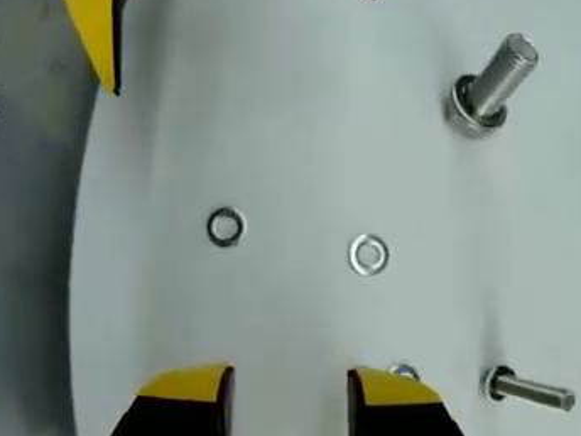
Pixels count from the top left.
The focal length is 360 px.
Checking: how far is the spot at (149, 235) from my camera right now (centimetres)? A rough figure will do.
Estimated at 17 centimetres.
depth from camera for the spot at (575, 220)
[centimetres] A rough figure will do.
It's roughly 18 centimetres from the lens.
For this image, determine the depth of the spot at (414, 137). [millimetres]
Its depth is about 186 millimetres.
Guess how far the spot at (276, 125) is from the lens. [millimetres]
It's 187 millimetres away.
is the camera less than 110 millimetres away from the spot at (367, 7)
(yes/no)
No
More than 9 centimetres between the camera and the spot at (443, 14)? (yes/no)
Yes
